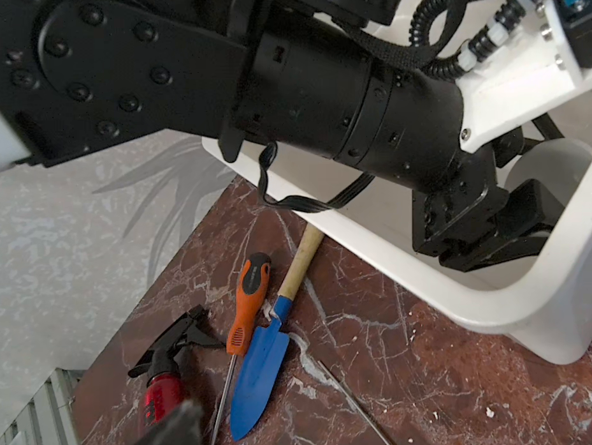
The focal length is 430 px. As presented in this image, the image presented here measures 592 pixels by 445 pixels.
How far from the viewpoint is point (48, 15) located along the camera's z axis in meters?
0.140

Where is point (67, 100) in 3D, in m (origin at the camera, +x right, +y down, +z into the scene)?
(-0.068, -0.037, 0.154)

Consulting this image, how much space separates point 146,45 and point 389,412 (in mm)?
306

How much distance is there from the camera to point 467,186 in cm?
19.0

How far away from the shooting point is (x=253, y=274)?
498mm

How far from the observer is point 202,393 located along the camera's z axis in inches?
19.76

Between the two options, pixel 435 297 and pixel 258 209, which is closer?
pixel 435 297

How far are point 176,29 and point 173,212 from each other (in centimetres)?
59.9

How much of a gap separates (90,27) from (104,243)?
59.2 cm

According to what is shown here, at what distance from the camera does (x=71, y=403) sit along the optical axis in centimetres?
65.3

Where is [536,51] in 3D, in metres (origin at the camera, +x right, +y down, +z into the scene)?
(0.099, -0.066, 0.155)

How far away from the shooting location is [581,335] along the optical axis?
0.237 meters

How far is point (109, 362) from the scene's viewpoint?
64.4 cm

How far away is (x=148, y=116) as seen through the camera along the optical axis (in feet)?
0.528

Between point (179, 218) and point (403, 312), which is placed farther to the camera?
point (179, 218)

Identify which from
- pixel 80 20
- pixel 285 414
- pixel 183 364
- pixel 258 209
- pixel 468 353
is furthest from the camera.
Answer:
pixel 258 209

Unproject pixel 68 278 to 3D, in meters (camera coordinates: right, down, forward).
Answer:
(-0.292, 0.065, 0.688)

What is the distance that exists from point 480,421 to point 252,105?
0.261m

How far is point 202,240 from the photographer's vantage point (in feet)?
2.125

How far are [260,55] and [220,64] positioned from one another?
0.066ft

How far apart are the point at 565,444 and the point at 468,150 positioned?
200 millimetres

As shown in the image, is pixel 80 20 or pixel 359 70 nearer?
pixel 80 20

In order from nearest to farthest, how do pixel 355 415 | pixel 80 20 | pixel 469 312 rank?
pixel 80 20
pixel 469 312
pixel 355 415
